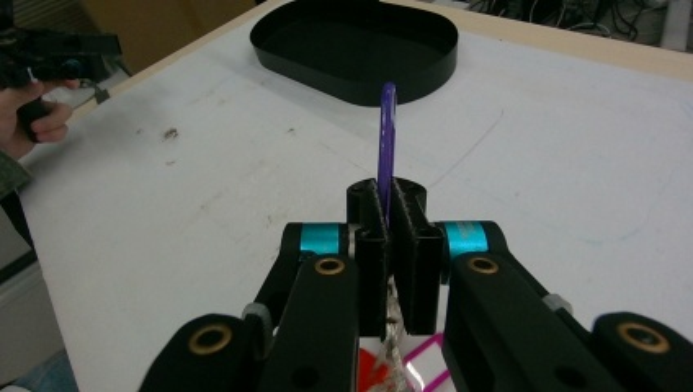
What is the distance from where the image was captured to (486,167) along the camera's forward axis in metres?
0.292

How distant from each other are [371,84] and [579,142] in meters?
0.188

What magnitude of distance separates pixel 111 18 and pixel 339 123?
1673mm

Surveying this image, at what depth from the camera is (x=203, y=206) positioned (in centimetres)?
32.9

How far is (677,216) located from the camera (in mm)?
235

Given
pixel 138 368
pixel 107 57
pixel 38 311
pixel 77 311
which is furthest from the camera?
pixel 38 311

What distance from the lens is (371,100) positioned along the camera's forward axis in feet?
1.191

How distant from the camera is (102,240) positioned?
12.90 inches

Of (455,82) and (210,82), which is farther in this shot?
(210,82)

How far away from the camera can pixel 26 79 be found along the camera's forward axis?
0.333 metres

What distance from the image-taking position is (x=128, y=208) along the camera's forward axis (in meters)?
0.349

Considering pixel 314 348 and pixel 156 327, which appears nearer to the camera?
pixel 314 348

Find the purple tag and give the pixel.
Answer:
(386, 139)

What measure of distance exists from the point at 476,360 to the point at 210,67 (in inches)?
21.28

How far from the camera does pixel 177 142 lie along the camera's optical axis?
405 millimetres

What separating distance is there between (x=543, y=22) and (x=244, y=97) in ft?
5.116

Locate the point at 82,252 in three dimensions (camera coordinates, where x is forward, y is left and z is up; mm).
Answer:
(324, 242, -51)

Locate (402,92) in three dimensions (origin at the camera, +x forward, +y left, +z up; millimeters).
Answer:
(352, -57, 104)
